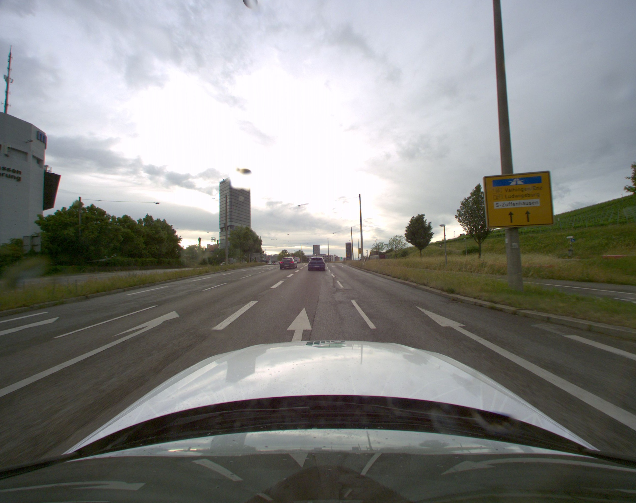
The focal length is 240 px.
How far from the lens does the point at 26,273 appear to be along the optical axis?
86.1 feet

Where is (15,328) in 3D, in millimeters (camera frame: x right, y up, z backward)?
(-7149, -1799, -5550)

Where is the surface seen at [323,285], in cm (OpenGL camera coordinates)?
(7, -168, -1138)

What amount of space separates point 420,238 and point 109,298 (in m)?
34.1

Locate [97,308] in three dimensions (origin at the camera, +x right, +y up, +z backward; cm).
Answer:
(-716, -184, -758)

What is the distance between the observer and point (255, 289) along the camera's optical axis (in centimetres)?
1068

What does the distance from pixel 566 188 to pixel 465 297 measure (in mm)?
4681

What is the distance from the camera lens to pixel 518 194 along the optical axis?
26.3 feet

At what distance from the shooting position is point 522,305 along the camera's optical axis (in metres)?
5.71

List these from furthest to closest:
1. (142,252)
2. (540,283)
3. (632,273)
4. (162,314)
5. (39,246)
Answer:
(142,252)
(39,246)
(632,273)
(540,283)
(162,314)

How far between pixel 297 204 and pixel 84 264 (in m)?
33.2

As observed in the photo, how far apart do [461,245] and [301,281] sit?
63.2 meters

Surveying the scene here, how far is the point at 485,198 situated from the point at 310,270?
56.9 ft

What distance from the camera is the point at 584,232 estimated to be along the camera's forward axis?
3494 centimetres

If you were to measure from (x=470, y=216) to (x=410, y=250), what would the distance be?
74126 mm

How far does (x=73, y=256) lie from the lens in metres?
33.7

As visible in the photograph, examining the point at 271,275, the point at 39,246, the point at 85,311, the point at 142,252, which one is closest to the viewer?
the point at 85,311

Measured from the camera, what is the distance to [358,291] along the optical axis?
30.8 ft

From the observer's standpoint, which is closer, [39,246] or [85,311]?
[85,311]

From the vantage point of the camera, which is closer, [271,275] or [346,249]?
[271,275]

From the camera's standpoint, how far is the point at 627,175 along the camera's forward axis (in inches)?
420

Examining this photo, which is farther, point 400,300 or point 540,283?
point 540,283

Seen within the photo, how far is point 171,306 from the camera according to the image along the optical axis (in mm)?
7279
